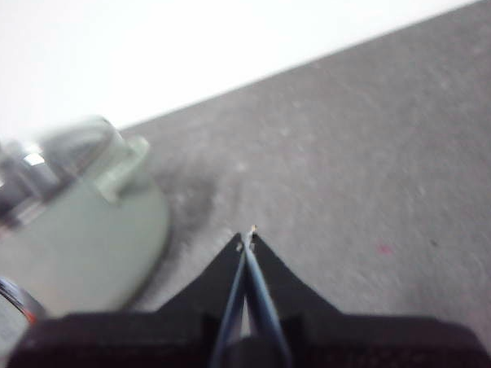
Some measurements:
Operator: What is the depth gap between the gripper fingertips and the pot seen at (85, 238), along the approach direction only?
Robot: Roughly 15 centimetres
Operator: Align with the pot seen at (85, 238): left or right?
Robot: Left
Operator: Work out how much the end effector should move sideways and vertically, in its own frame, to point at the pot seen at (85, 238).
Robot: Left 13 centimetres; down 9 centimetres
